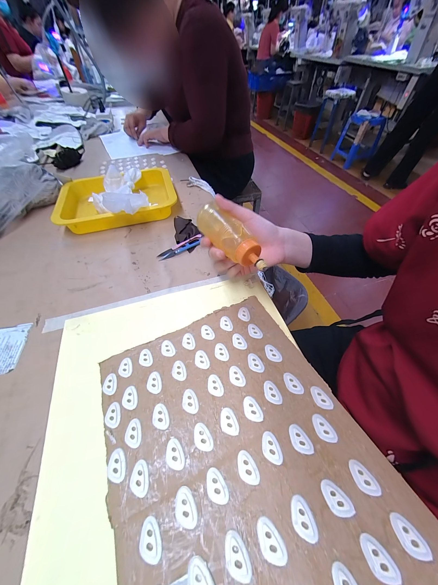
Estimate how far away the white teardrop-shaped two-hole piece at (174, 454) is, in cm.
19.7
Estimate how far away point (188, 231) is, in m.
0.41
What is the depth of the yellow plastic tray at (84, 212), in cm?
48.3
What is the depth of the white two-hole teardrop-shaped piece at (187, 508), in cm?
17.3
